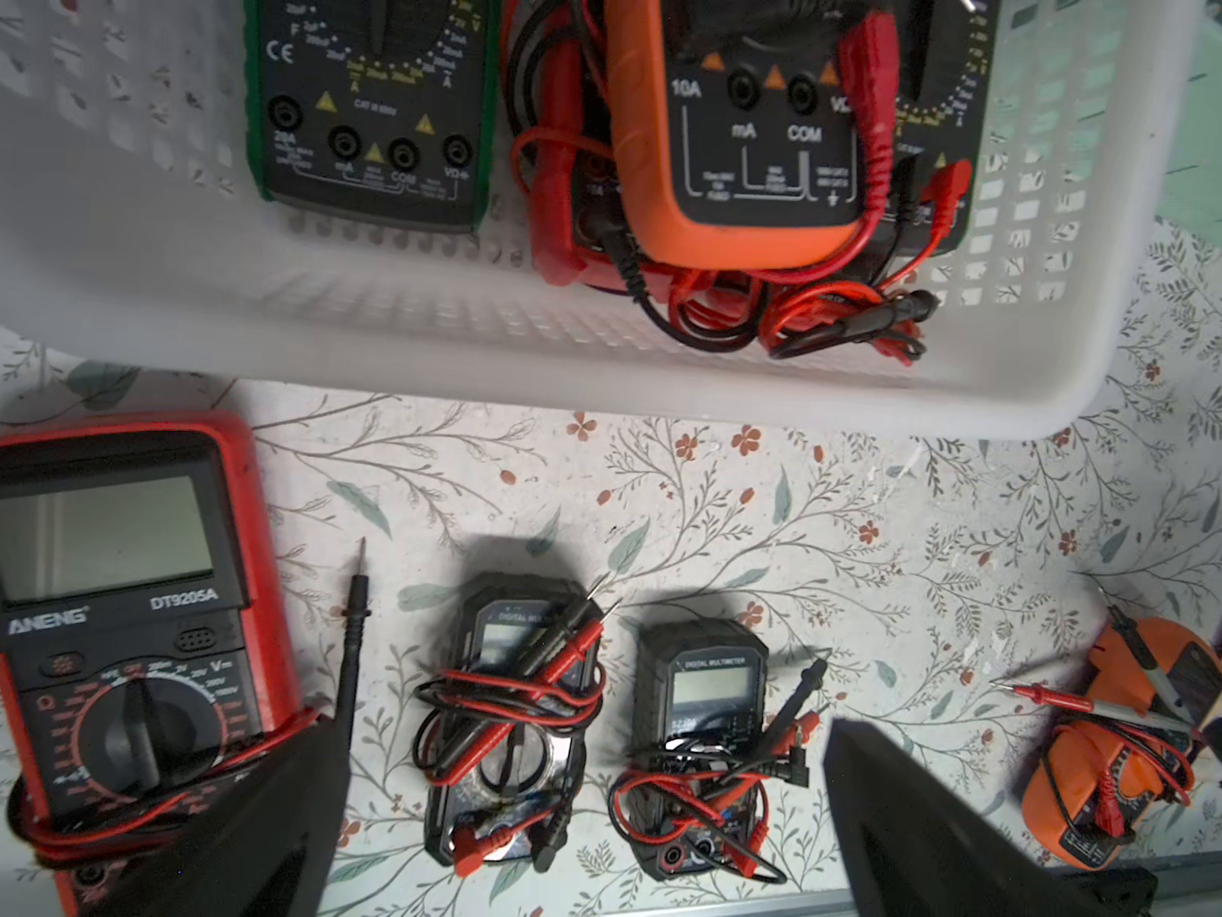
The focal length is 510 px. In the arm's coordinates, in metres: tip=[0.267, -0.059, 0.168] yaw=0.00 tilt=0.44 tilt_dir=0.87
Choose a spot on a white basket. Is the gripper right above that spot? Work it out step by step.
White basket: pixel (53, 128)
Where the gripper would land: (482, 525)
Offset right in the picture ≈ -0.097 m
Offset up in the picture ≈ 0.112 m
Picture right, in the arm's axes = (cos(yaw), sin(yaw)) = (cos(0.00), sin(0.00)) = (1.000, 0.000)
Picture up, in the arm's axes = (-sin(yaw), cos(yaw)) = (0.000, 1.000)
Move = offset right × picture right + offset up × picture up = -0.097 × (1.000, 0.000) + 0.112 × (0.000, 1.000) = (-0.097, 0.112) m
Goal = tip + move = (0.267, -0.059) + (-0.097, 0.112) = (0.170, 0.053) m
Length of the move = √((-0.097)² + 0.112²) = 0.148 m
Lined up (within 0.02 m)? 0.148 ≥ 0.02, so no
